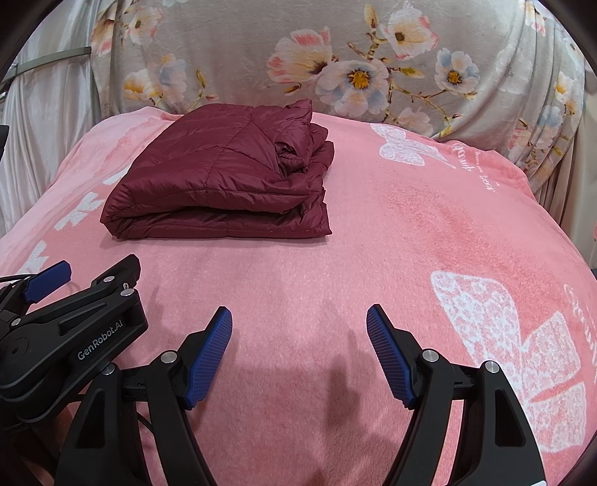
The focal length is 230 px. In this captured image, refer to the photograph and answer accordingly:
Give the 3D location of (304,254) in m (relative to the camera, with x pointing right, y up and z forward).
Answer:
(0.005, -0.011, 0.213)

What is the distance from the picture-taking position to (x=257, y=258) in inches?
8.08

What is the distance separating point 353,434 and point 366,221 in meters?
0.216

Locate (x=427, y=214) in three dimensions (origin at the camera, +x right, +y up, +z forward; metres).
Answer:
(0.176, 0.040, 0.281)

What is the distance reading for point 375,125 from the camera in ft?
2.027

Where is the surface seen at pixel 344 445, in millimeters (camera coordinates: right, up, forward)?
(25, -111, 90)

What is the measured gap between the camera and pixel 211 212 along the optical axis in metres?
0.216

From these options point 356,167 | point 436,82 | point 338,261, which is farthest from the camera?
point 436,82

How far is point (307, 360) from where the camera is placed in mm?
135

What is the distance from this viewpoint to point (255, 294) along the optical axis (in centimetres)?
17.5

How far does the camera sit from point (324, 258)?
20.9 cm

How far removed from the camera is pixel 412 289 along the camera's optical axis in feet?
0.595

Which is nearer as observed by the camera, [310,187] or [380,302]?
[380,302]

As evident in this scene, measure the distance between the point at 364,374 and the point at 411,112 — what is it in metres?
0.749

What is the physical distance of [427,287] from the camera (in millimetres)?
182

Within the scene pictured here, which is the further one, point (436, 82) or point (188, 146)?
point (436, 82)

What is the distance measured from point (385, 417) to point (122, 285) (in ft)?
0.563

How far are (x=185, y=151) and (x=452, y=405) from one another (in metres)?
0.333

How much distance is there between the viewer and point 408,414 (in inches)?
4.00

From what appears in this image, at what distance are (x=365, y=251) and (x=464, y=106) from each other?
704mm

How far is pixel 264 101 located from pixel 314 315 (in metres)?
0.677

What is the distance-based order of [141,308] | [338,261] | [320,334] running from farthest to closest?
1. [338,261]
2. [320,334]
3. [141,308]

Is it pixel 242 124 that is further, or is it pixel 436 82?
pixel 436 82
